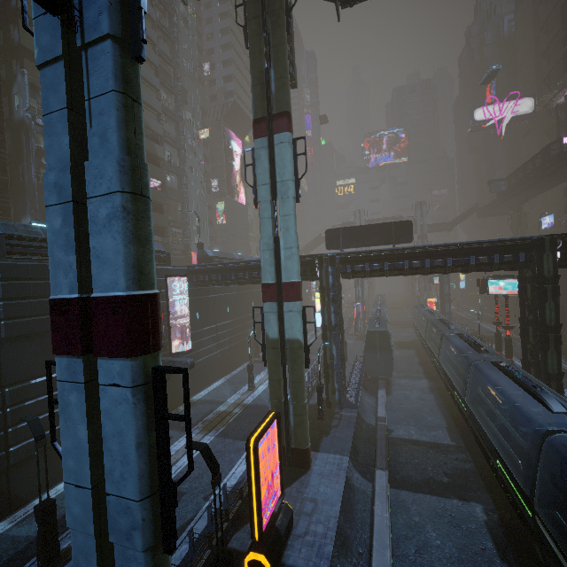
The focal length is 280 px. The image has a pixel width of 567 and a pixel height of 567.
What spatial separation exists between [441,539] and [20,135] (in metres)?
39.3

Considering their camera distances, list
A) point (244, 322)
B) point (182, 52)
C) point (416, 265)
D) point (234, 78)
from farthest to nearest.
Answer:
point (234, 78)
point (182, 52)
point (244, 322)
point (416, 265)

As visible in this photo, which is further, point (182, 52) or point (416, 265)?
point (182, 52)

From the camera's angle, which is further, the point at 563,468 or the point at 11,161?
the point at 11,161

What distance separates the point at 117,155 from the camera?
16.1 feet

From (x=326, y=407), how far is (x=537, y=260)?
17.4 m

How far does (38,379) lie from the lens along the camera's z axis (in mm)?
14586

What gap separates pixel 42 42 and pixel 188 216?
44.0 m

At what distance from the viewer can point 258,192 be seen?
15.6 m

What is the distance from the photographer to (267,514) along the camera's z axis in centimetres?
1107

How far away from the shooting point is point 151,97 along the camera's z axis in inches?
1420

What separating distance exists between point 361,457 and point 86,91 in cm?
2037

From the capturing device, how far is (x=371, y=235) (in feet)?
85.7

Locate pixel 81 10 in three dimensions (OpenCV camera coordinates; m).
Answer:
(-3.60, -4.86, 5.04)

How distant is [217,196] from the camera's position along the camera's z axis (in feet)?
184

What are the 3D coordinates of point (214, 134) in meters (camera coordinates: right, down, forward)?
(-13.49, -29.32, 55.69)

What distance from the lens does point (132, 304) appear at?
495 centimetres

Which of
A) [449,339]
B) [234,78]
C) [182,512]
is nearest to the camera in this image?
[182,512]

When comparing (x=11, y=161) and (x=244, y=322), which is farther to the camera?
(x=244, y=322)

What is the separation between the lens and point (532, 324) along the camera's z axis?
1989cm

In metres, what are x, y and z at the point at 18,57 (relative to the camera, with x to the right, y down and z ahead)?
(-22.42, -19.13, 23.95)

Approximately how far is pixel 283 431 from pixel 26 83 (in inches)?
1340

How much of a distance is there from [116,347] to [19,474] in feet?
51.1
